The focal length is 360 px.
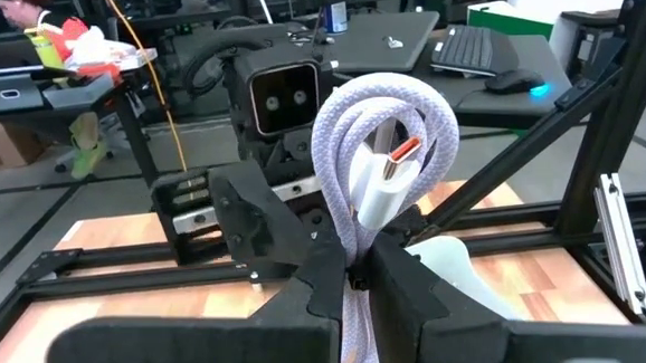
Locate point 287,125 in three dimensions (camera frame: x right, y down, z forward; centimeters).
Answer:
(-2.3, -3.7, 23.9)

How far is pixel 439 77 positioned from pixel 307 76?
2.335 ft

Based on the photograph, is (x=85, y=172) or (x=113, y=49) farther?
(x=85, y=172)

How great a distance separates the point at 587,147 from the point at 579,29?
9.646 feet

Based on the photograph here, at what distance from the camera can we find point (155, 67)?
2.197m

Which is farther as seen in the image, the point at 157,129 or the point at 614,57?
the point at 157,129

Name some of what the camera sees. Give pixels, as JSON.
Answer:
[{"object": "pale grey-white USB-C cable", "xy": [379, 137]}, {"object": "strands", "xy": [353, 250]}]

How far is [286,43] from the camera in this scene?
274mm

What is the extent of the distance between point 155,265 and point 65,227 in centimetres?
198.4

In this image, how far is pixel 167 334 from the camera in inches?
1.37

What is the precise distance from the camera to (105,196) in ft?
7.596

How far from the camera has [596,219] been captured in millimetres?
445

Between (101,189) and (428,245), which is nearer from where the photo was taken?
(428,245)

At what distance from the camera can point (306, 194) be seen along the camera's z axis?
23.4 centimetres

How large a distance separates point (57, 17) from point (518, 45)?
7.865 ft

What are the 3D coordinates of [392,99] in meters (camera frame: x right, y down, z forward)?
(0.016, -0.019, 0.084)

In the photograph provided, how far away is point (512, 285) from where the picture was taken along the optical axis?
0.427m

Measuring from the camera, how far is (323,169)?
8.8 centimetres
